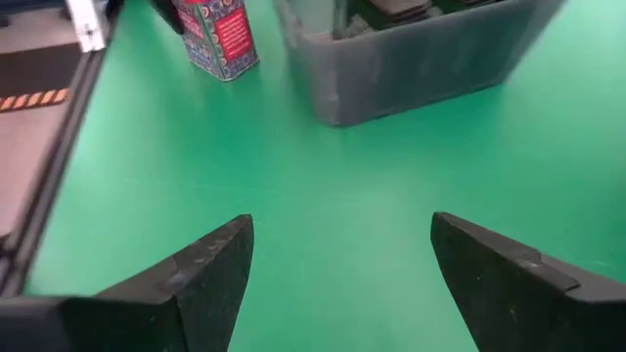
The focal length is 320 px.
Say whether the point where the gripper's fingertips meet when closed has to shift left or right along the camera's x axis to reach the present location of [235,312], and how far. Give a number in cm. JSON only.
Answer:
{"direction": "left", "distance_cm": 3.4}

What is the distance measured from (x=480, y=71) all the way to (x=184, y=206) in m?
0.245

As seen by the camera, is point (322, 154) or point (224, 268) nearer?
point (224, 268)

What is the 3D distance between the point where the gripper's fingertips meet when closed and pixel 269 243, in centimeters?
10.3

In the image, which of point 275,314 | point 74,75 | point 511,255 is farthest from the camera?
point 74,75

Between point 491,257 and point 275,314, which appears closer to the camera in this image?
point 491,257

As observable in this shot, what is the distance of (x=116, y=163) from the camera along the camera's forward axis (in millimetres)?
246

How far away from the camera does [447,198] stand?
8.36 inches

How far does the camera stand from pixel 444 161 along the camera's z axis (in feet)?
0.752

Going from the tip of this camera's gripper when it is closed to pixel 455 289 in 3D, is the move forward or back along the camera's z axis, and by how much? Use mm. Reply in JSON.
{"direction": "back", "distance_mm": 19}

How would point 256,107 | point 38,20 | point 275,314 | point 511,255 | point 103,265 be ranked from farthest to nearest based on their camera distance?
point 38,20 → point 256,107 → point 103,265 → point 275,314 → point 511,255

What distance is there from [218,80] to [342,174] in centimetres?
15.6

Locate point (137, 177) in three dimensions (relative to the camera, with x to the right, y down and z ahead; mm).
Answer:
(-133, 1, 236)

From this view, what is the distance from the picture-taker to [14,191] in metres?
0.238

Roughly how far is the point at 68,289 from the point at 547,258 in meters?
0.241

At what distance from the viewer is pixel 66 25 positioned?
367 millimetres

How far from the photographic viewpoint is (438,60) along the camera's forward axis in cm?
22.0

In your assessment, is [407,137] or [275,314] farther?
[407,137]

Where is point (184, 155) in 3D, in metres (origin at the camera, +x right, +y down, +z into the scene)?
(-0.101, -0.016, 0.246)

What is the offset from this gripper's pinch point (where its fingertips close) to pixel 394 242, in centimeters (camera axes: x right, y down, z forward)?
(4.0, 2.3, 8.8)

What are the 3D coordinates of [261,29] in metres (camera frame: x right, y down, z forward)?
(-0.056, -0.157, 0.338)

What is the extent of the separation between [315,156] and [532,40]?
18.4 cm

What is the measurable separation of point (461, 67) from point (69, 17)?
44.3 centimetres

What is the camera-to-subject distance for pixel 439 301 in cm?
17.6

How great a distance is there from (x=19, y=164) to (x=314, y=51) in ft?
0.838

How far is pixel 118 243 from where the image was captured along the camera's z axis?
207 mm

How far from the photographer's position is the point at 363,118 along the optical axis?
25.1 centimetres
